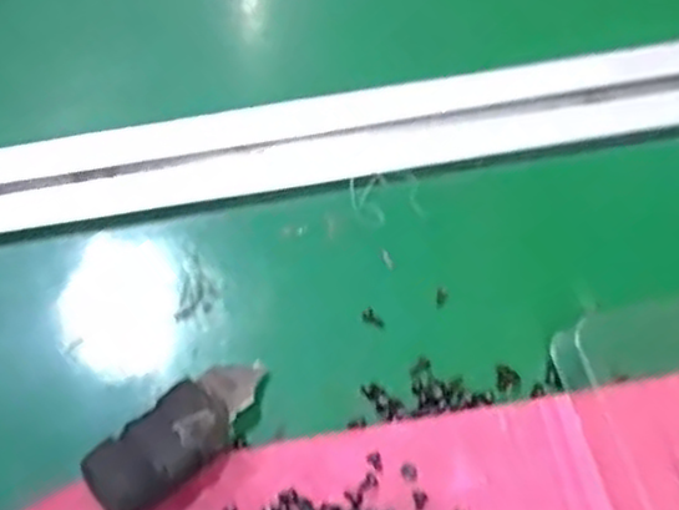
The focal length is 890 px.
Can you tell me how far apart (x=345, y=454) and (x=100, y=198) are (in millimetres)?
145

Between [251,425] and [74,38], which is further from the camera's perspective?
[74,38]

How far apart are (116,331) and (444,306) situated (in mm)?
126

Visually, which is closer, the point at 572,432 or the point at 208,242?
the point at 572,432

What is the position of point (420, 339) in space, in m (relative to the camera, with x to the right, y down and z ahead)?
(0.029, 0.031, 0.343)

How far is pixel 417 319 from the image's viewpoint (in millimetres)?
346

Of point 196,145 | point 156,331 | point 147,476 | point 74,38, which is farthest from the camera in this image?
point 74,38

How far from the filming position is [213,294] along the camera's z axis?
0.348 meters

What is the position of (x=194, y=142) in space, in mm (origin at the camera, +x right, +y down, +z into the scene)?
(-63, -48, 377)

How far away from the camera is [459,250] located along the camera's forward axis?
355 millimetres

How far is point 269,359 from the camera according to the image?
1.110ft

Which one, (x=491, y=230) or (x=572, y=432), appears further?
(x=491, y=230)

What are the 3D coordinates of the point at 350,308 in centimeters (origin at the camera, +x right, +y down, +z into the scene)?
(0.3, 2.0, 34.7)

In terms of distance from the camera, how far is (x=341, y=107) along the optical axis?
0.386 metres

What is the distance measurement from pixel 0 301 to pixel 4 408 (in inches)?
1.74

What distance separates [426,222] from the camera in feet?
1.175

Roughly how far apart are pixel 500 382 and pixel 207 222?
128 millimetres

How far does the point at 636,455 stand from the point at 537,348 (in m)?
0.047

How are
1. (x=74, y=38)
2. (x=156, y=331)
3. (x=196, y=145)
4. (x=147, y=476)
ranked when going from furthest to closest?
(x=74, y=38) → (x=196, y=145) → (x=156, y=331) → (x=147, y=476)

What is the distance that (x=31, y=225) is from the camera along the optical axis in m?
0.359

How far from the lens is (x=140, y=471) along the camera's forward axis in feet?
0.971

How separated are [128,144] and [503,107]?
16.0 centimetres

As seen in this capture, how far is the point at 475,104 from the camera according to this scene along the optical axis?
38.6cm
